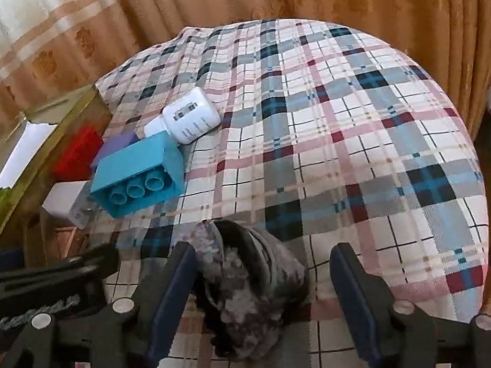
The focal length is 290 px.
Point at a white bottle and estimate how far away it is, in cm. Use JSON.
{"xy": [192, 116], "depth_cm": 21.2}
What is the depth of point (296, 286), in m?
0.113
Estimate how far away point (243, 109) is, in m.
0.244
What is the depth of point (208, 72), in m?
0.309
